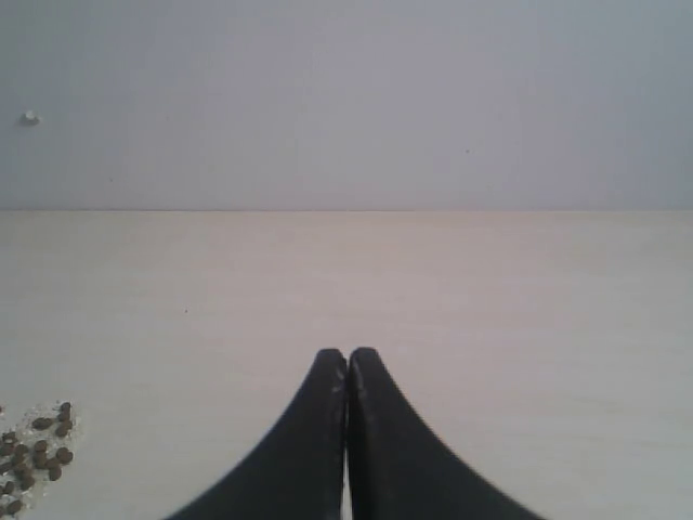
Q1. Point to any beans.
A1. (39, 450)

